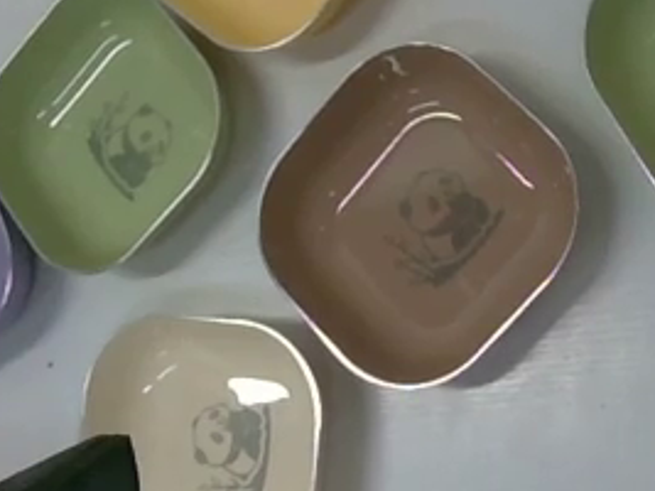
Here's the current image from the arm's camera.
What's the straight distance from the spot at pixel <540, 133> over to the spot at pixel <499, 25>, in cm?

About 7.1 cm apart.

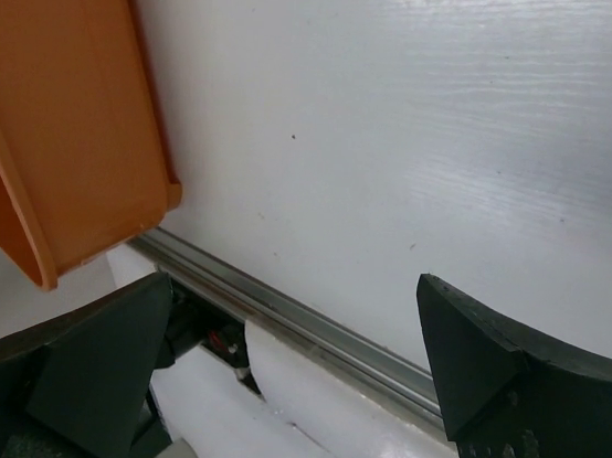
What's the straight distance from the spot at pixel <17, 180> over to the spot at pixel <83, 234>, in cm?

About 8.0 cm apart.

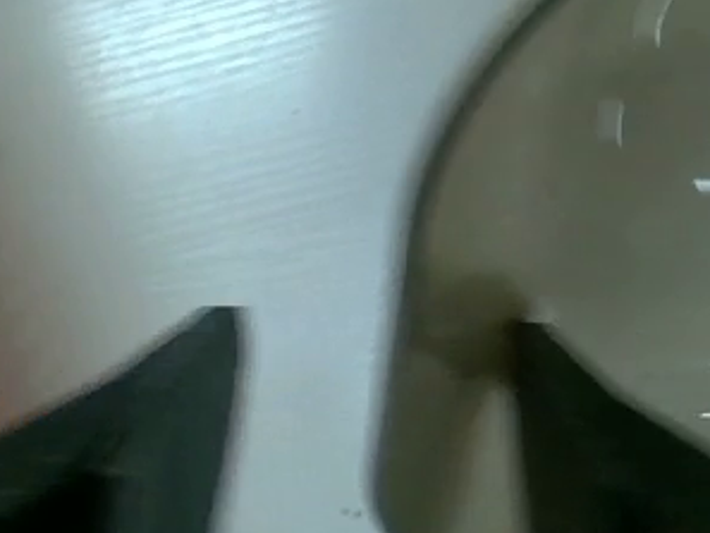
What's the straight distance from the spot at pixel <144, 204> over to the spot at pixel <3, 517>, in cm?

About 31.8 cm apart.

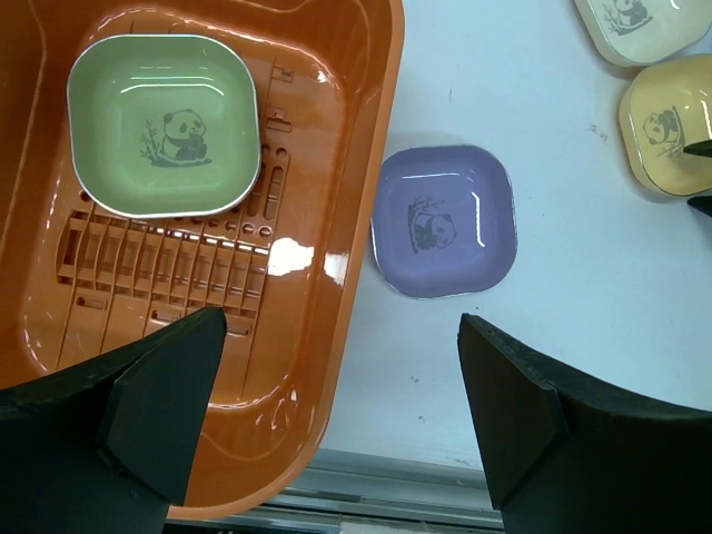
What's the straight distance from the spot at pixel <340, 326> over to the spot at pixel <597, 137>, in cm?

About 39.3 cm apart.

